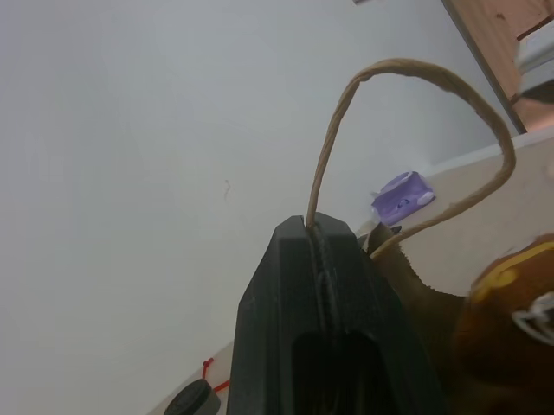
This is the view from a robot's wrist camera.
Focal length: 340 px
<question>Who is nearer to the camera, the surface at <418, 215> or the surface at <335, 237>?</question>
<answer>the surface at <335, 237></answer>
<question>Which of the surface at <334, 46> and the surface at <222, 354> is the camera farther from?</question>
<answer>the surface at <334, 46></answer>
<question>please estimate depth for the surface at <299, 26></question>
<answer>83.2 cm</answer>
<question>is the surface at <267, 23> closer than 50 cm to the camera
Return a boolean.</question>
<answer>false</answer>
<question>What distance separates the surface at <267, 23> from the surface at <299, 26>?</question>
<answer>8.2 cm</answer>
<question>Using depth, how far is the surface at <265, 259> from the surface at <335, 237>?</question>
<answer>1.7 cm</answer>
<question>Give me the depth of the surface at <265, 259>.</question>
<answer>7.8 cm</answer>
